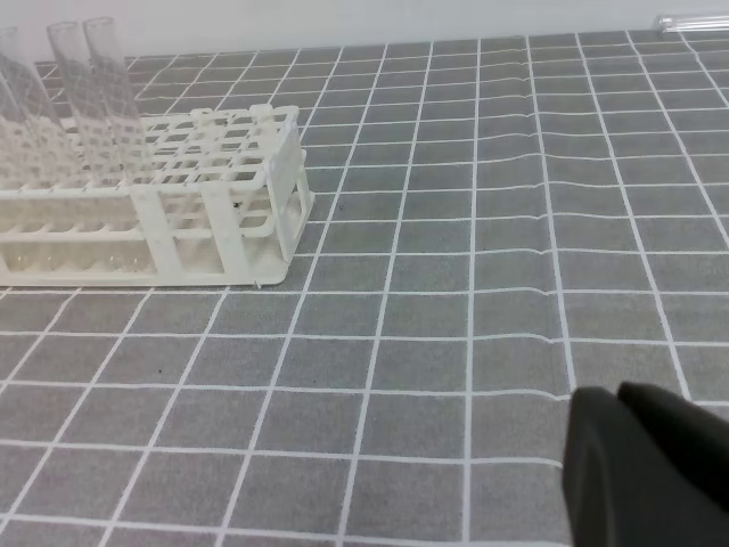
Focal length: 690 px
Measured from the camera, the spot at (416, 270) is 40.9 cm away.
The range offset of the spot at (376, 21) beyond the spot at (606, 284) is 36.1 cm.
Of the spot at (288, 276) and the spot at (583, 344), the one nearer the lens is the spot at (583, 344).
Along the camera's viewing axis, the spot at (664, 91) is 57.2 cm out.
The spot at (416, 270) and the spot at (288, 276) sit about 7.7 cm from each other.
